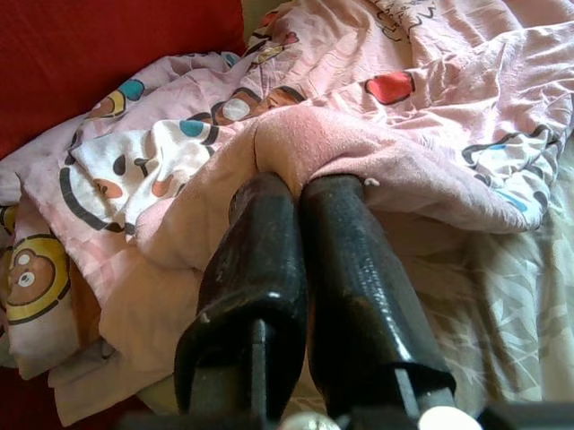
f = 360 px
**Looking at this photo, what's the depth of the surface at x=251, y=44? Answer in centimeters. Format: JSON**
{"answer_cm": 78.1}

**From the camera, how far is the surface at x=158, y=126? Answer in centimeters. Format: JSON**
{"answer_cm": 39.8}

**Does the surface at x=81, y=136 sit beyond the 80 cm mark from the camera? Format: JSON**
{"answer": false}

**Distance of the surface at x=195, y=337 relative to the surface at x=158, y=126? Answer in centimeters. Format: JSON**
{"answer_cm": 37.0}

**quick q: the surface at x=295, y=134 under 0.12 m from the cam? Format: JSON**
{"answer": true}

